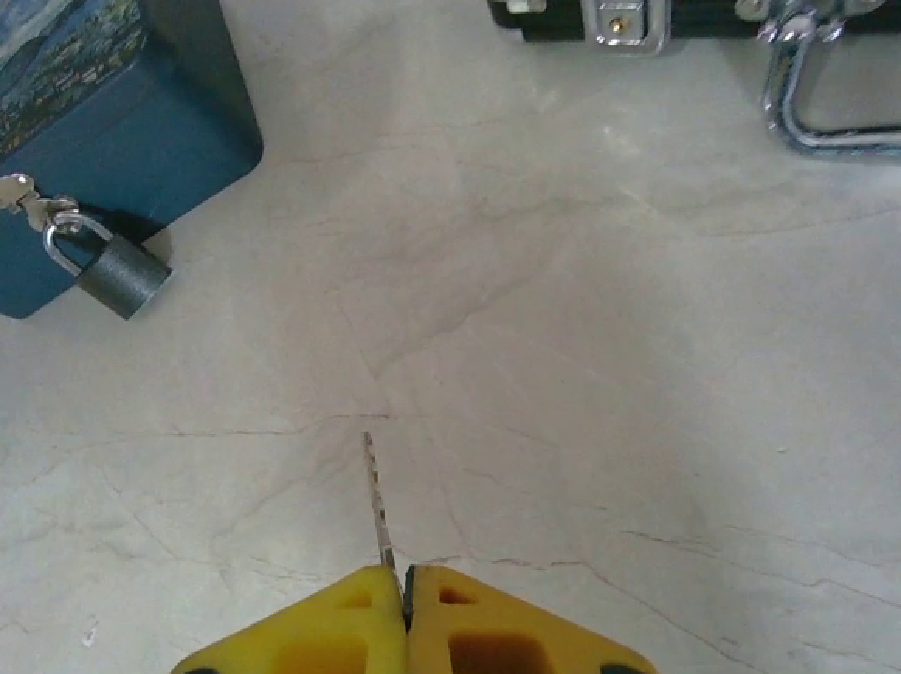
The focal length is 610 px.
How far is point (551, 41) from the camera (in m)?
0.221
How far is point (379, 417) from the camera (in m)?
0.224
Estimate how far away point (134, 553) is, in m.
0.255
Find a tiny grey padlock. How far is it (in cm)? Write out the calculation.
Location: (123, 278)
Opposite edges: (82, 287), (119, 235)
Span in pixels = √((119 − 82)² + (287 − 235)²) = 64 px
Actual span ≈ 2.8 cm
Depth = focal length × actual span / span in pixels = 610 × 2.8 / 64 = 26.7 cm
